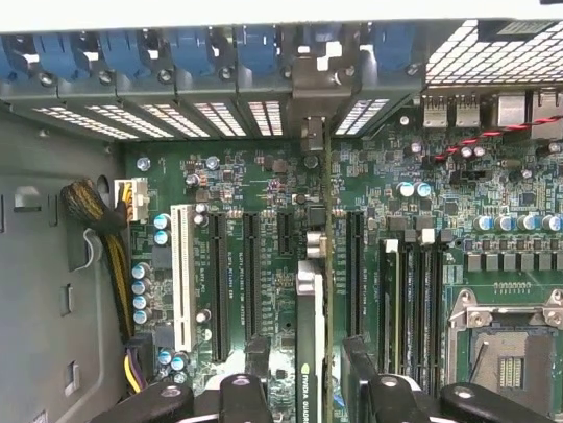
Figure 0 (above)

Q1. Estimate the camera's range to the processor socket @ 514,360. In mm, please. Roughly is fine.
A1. 246 millimeters.

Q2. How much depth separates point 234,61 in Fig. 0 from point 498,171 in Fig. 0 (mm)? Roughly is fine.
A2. 109 millimeters.

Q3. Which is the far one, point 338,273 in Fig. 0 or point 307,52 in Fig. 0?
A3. Point 338,273 in Fig. 0.

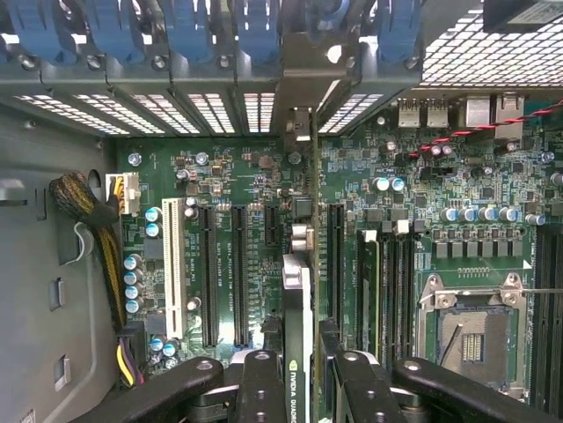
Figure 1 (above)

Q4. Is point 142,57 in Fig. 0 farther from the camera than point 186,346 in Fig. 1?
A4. No.

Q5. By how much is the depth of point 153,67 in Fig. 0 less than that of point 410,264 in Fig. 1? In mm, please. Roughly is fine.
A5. 92 millimeters.

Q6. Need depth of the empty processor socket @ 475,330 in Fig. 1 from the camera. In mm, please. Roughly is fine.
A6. 235 millimeters.

